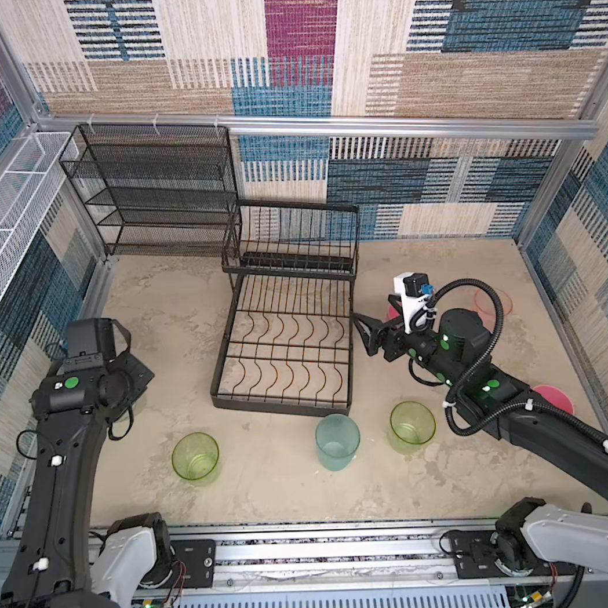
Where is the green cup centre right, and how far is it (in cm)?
(412, 423), 89.7 cm
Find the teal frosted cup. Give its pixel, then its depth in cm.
(338, 439), 86.2 cm
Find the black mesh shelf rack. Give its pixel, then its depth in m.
(152, 189), 1.128 m
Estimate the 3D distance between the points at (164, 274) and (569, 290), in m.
1.028
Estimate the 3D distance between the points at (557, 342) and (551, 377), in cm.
10.2
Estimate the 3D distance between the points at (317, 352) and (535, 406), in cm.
50.1
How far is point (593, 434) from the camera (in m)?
0.503
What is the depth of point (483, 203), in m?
1.187
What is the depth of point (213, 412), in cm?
90.9
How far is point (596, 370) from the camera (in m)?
0.992
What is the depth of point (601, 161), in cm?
95.3
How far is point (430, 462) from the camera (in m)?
0.859
